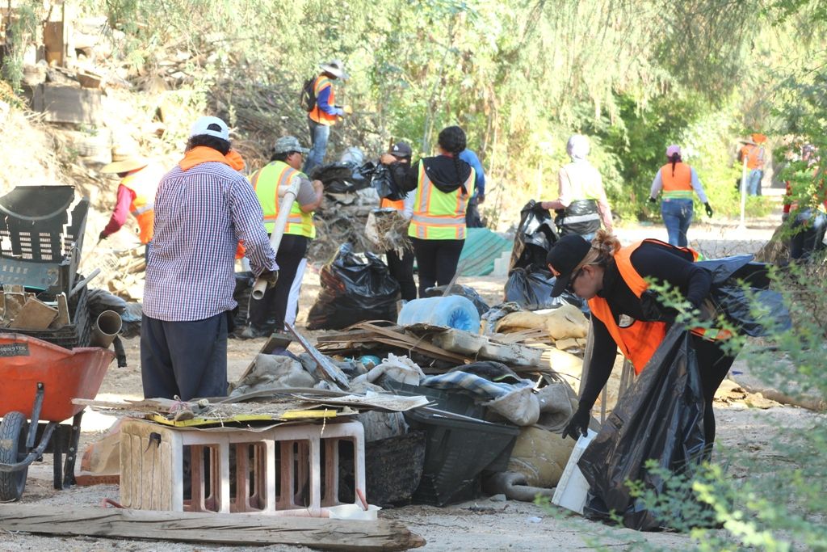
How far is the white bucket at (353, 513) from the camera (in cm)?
828.1
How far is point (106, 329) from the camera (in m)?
10.556
